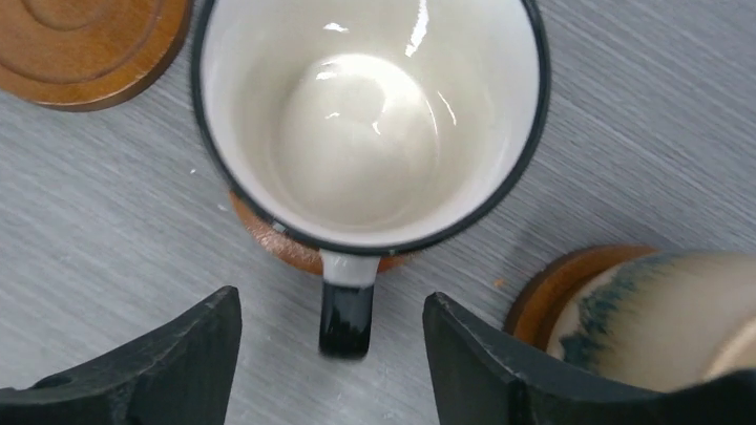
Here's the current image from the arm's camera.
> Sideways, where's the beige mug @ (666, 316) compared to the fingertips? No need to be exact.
Right by 10 centimetres.
